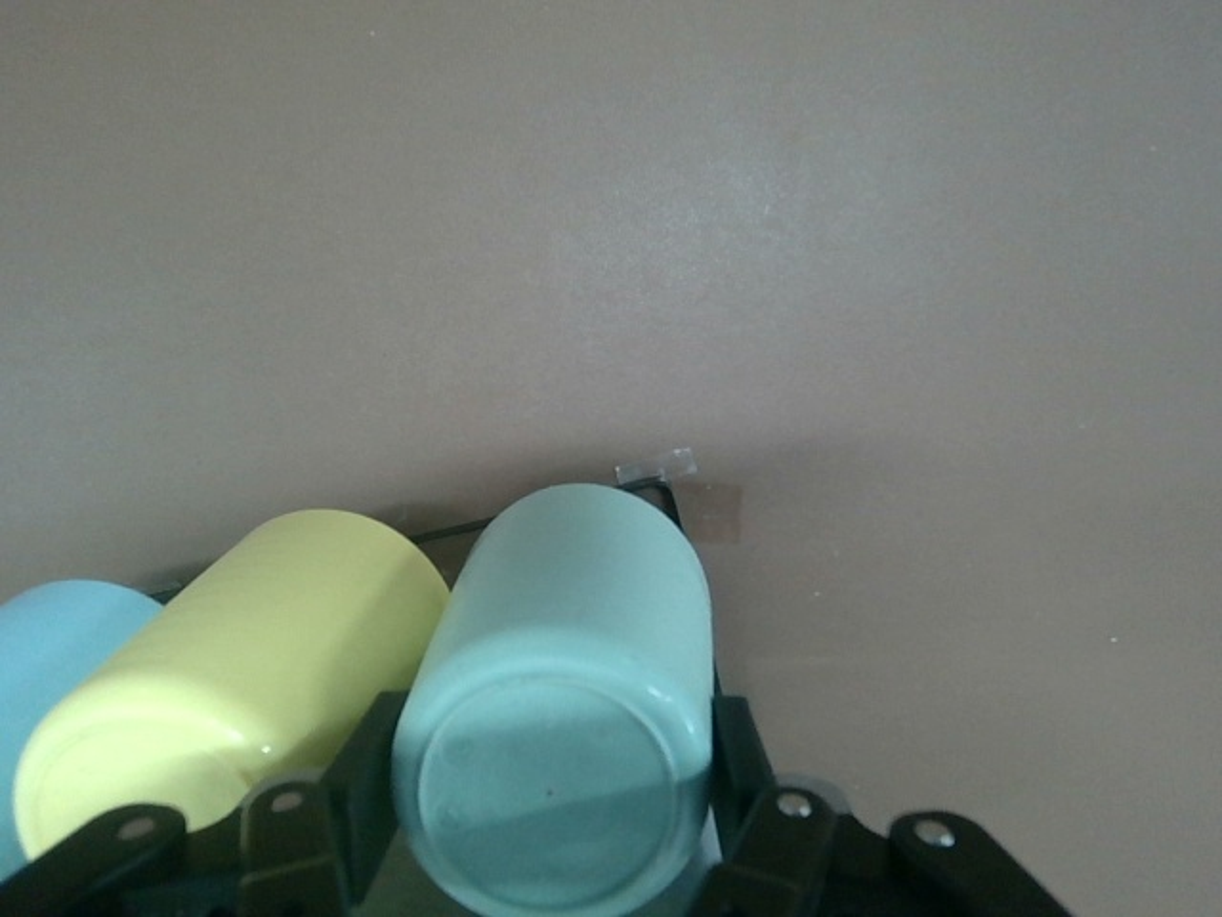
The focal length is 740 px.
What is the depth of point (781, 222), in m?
0.273
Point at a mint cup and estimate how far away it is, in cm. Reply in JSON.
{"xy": [566, 688], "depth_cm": 12.4}
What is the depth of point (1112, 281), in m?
0.274
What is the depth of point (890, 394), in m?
0.281
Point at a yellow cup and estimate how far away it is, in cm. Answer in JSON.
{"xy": [251, 660], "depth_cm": 14.3}
